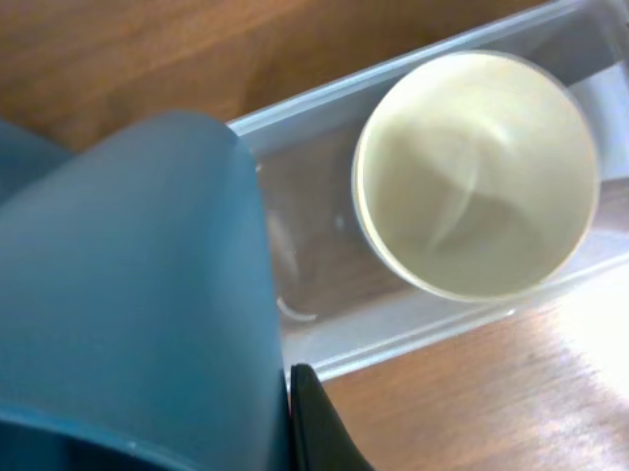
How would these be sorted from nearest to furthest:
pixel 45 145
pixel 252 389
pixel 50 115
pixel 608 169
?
pixel 252 389, pixel 45 145, pixel 608 169, pixel 50 115

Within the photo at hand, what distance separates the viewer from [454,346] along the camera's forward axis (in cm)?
39.4

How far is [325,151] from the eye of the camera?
38.4 cm

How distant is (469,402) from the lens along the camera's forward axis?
39.5cm

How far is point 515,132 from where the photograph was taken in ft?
1.08

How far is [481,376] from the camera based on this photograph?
0.40 meters

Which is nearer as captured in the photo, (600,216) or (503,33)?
(503,33)

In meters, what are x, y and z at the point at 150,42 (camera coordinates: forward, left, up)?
(0.378, 0.150, 0.177)

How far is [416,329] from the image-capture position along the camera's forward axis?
0.982 ft

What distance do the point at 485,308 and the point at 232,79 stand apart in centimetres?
28.2

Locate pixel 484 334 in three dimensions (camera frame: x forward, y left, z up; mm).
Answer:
(394, -153, -90)

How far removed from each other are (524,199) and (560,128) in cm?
5.7

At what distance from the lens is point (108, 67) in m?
0.38

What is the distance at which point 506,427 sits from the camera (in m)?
0.40

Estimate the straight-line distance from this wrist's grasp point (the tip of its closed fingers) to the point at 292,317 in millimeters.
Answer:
296

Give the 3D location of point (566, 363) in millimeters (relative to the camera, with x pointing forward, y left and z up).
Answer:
(397, -228, -116)

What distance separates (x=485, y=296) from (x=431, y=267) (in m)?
0.06

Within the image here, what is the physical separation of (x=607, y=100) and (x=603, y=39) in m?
0.04

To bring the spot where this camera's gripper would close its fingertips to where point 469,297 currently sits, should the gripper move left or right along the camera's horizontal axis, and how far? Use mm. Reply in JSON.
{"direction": "right", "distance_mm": 111}

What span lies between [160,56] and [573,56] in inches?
13.14

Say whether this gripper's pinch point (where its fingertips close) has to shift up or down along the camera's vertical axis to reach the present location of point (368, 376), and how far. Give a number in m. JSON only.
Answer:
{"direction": "down", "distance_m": 0.095}

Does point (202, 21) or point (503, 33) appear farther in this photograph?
point (202, 21)

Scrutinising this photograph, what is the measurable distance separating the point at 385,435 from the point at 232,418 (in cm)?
37.4

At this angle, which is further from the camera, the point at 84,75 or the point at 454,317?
the point at 84,75

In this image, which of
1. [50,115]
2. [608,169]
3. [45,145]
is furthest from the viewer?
[50,115]

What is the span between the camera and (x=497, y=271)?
1.040ft

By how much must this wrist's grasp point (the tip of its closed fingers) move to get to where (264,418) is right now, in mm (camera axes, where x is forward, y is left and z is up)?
(-26, 1, 4)
